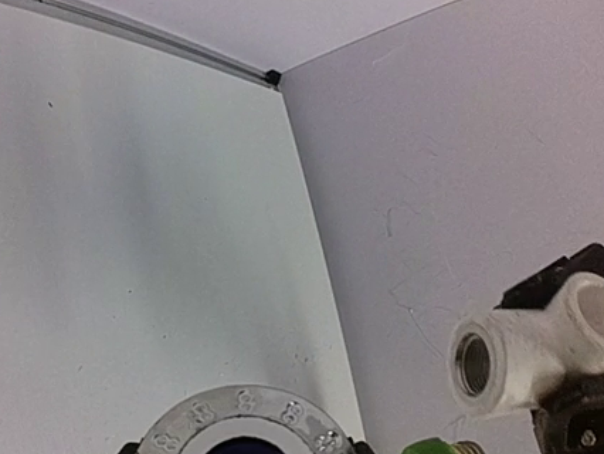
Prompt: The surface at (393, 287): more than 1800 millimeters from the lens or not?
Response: No

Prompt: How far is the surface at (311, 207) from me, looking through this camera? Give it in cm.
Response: Around 78.0 centimeters

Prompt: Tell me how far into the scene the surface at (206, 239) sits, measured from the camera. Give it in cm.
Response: Around 52.7 centimeters

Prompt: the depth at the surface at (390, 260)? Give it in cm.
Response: Around 76.4 centimeters

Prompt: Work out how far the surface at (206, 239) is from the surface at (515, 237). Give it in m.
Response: Around 0.450 meters

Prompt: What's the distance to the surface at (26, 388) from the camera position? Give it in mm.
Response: Around 294 millimeters

